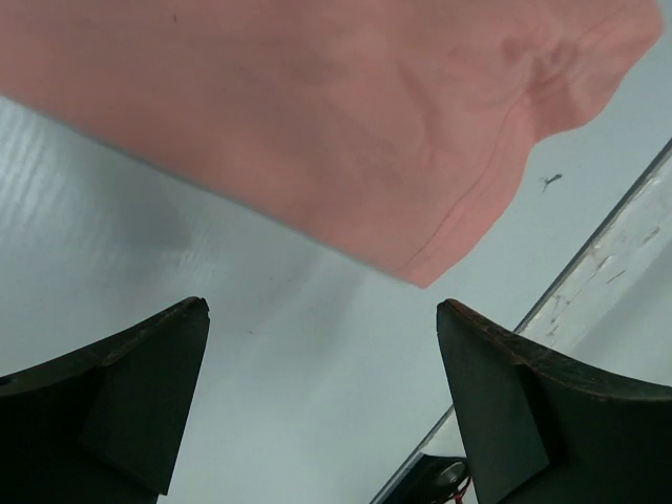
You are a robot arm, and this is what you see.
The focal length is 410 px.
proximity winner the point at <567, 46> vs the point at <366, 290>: point at <567, 46>
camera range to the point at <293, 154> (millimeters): 160
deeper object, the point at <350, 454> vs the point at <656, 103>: point at <350, 454>
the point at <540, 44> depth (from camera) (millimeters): 161
